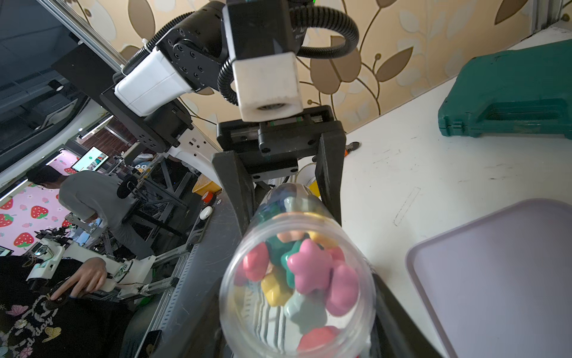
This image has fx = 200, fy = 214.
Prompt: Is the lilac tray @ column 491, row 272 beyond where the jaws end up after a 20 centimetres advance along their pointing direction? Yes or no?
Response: No

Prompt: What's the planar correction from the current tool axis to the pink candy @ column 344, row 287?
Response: 1.9 centimetres to the right, 2.2 centimetres up

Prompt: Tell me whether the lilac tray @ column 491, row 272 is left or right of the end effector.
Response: Right

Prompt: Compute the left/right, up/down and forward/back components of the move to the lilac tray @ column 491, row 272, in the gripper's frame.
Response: 27.1 centimetres to the right, 14.4 centimetres down, 12.8 centimetres forward

